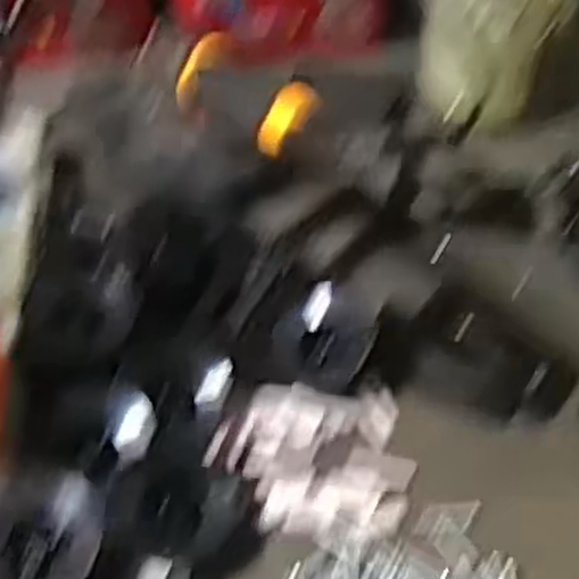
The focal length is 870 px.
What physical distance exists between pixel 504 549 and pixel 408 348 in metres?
0.105

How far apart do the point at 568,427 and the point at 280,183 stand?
20.0 centimetres

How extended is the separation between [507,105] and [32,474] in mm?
316

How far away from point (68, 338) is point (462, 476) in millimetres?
179

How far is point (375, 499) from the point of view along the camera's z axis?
362mm

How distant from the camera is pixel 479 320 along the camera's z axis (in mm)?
424

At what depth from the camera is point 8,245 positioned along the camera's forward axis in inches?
16.99

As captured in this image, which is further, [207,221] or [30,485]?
[207,221]

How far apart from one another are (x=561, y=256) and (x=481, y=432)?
11.4cm

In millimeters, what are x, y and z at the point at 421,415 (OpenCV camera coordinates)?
(59, 57, 388)

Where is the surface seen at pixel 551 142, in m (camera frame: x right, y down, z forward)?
(0.155, -0.087, 0.508)

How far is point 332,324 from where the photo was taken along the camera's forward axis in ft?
1.344

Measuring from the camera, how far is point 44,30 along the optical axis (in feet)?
1.830

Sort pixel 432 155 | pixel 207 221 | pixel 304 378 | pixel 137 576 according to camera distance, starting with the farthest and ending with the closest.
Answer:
pixel 432 155 > pixel 207 221 > pixel 304 378 > pixel 137 576

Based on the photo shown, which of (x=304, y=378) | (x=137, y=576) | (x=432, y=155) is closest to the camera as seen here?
(x=137, y=576)

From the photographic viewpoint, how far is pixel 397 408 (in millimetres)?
390

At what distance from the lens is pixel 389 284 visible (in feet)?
1.406

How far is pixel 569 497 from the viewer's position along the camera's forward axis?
0.361 metres

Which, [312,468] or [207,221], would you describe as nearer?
[312,468]

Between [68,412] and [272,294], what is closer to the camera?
[68,412]

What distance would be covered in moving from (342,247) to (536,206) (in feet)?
0.367

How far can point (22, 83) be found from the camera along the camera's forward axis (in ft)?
1.716

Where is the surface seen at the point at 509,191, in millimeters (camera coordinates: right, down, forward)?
(123, -55, 479)
